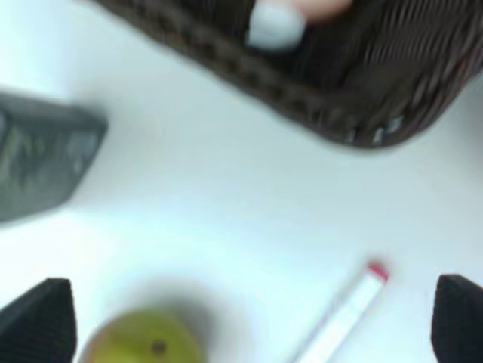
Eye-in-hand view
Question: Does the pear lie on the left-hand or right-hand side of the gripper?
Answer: Left.

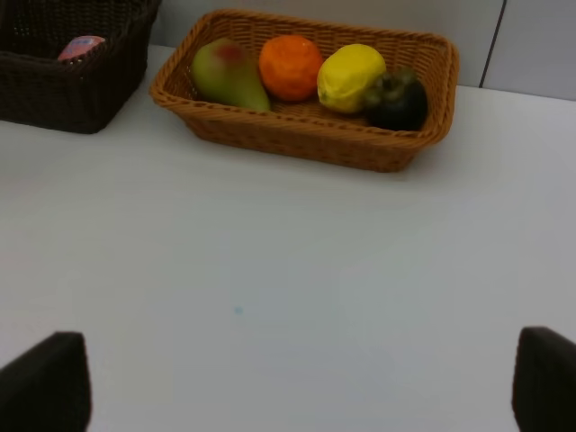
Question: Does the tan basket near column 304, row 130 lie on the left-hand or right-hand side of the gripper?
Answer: Right.

